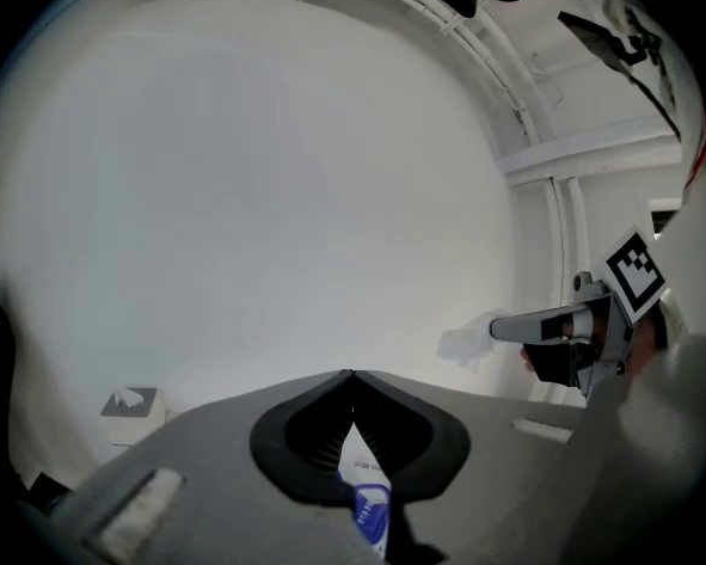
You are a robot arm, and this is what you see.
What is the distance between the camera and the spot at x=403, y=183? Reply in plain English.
Depth: 53.8cm.
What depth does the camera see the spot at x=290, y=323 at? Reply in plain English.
Maybe 39.3cm.
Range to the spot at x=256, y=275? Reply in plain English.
It's roughly 35.6cm from the lens.
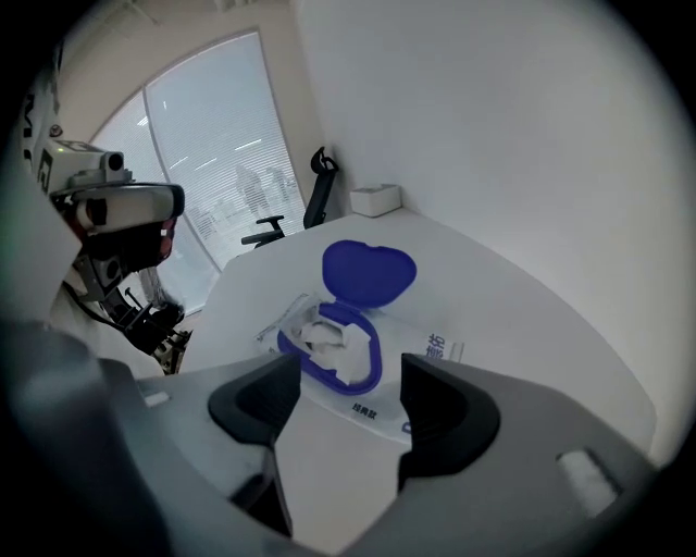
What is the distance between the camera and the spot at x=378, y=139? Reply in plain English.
Depth: 42.9cm.
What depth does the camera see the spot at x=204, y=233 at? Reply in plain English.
Maybe 117.7cm.
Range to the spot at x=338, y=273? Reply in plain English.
It's roughly 18.2cm from the lens.
